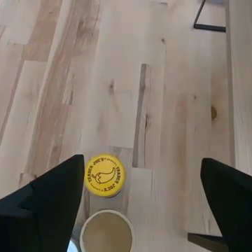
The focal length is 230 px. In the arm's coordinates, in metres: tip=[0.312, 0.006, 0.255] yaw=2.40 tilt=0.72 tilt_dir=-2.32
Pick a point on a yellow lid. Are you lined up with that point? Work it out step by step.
Yellow lid: at (104, 174)
Going straight down, the gripper lands at: (129, 198)
Offset right in the picture ≈ -0.032 m
Offset up in the picture ≈ 0.020 m
Picture right, in the arm's axes = (cos(yaw), sin(yaw)) = (cos(2.40), sin(2.40)) = (-0.737, 0.675)
Picture up, in the arm's axes = (-sin(yaw), cos(yaw)) = (-0.675, -0.737)
Move = offset right × picture right + offset up × picture up = -0.032 × (-0.737, 0.675) + 0.020 × (-0.675, -0.737) = (0.010, -0.036) m
Target = tip + move = (0.312, 0.006) + (0.010, -0.036) = (0.322, -0.030) m
Length of the move = √(0.010² + (-0.036)²) = 0.037 m
Lined up (within 0.02 m)? 0.037 ≥ 0.02, so no
